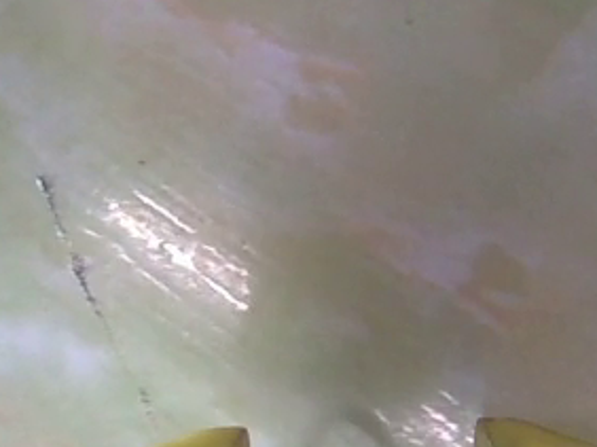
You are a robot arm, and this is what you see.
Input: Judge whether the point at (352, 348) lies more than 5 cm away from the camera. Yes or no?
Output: Yes.
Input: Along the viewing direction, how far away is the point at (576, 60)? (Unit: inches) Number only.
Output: 3
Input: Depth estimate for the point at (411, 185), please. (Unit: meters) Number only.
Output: 0.10
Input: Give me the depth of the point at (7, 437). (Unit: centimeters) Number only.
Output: 13
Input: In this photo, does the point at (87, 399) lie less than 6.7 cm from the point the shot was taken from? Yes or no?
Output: No.
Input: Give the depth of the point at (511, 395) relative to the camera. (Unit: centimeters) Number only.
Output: 10
